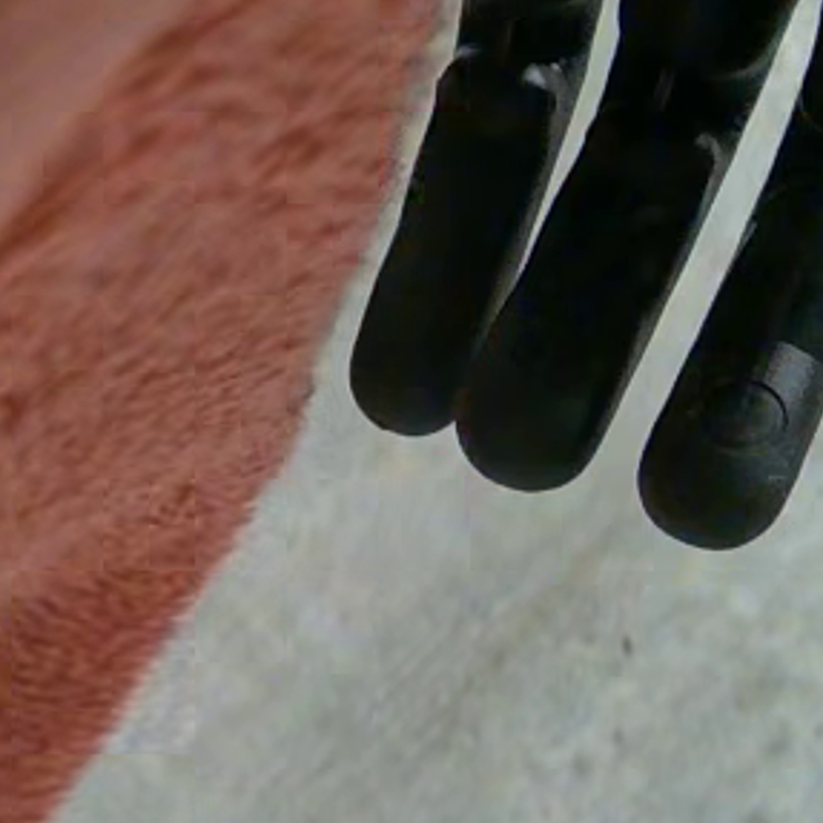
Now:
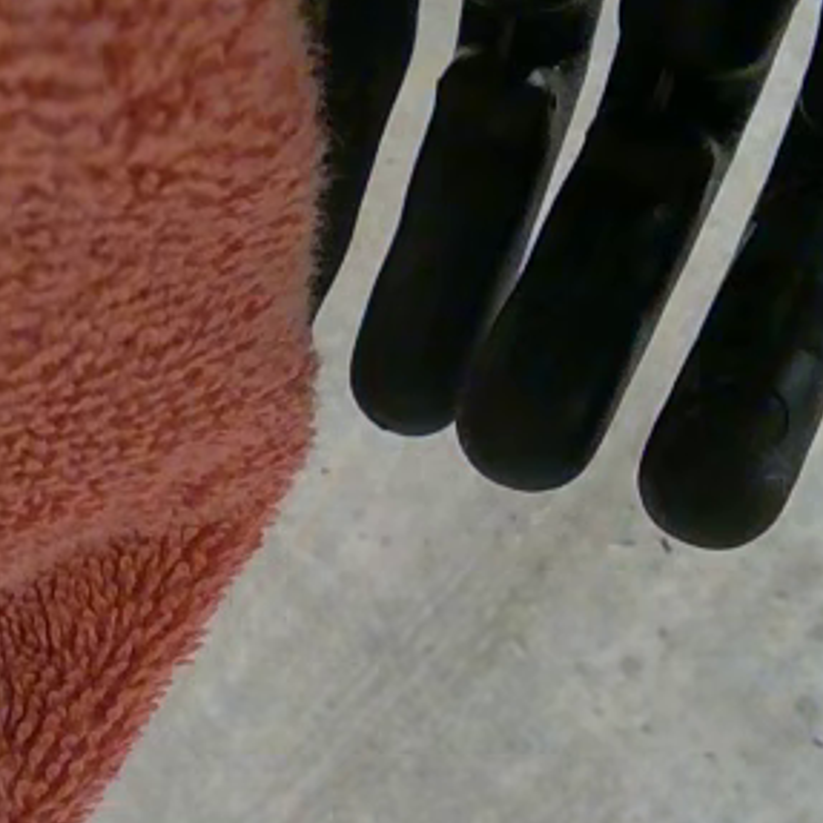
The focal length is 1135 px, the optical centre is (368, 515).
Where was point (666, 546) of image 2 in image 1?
[627, 646]
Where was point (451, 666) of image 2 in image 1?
[401, 752]
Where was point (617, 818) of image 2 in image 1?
out of view
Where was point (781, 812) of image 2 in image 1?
out of view
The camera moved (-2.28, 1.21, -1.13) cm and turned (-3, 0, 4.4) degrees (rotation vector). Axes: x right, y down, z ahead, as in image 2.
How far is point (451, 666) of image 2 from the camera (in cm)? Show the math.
In image 1: (401, 752)
Lens distortion: small
Without the rotation = (401, 752) rotated by (3, 0, -4.4) degrees = (416, 687)
Parallax in x = 416 - 451 = -35 px
Pixels from centre = 416 - 368 = 48 px
Depth = (focal length * move right - pixels from centre * move ahead) / parallax = (1135 * (-2.28) - 48 * (-1.13)) / (-35) = (-2587.8 - (-54.24)) / (-35) = -2533.56 / (-35) = 72.4 cm
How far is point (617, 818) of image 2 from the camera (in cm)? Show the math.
In image 1: out of view, so can't triangulate
Depth by eye: about 68.7 cm
